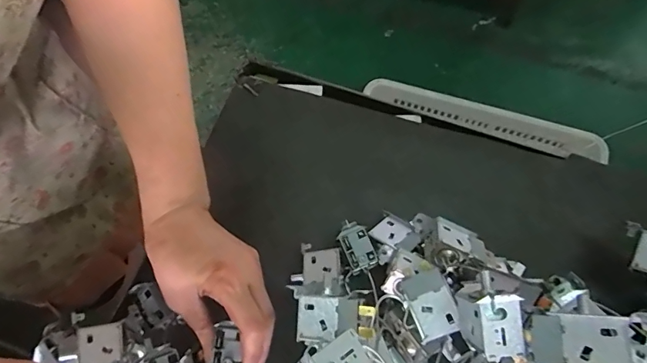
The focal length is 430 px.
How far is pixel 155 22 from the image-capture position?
12.43 inches

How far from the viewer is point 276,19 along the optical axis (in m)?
1.50

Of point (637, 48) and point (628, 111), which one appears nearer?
point (628, 111)

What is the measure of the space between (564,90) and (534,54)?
0.15m

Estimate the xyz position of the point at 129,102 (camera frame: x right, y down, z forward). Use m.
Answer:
(-0.144, -0.058, 0.319)

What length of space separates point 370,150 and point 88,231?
363 mm

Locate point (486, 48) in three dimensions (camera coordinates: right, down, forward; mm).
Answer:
(502, -409, 1363)

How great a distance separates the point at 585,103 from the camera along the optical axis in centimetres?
129.4

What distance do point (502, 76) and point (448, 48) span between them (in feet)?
0.60

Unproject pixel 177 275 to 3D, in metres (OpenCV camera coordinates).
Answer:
(-0.106, 0.068, 0.308)

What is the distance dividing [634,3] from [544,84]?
460 millimetres

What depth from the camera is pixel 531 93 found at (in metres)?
1.32

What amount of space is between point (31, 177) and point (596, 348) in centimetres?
43.3

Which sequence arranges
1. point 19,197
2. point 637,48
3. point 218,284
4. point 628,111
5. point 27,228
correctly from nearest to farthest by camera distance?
point 218,284
point 19,197
point 27,228
point 628,111
point 637,48

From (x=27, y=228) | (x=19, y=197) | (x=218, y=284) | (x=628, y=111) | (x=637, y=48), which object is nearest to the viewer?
(x=218, y=284)

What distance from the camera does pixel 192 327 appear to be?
1.051 feet

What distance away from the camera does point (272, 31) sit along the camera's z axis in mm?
1503

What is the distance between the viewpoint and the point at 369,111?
46.5 cm

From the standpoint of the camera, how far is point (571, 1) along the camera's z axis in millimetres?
1440

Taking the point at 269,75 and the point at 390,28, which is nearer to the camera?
the point at 269,75

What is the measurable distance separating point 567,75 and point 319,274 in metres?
1.29

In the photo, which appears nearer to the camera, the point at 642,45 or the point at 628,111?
the point at 628,111

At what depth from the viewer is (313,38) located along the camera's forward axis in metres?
1.47
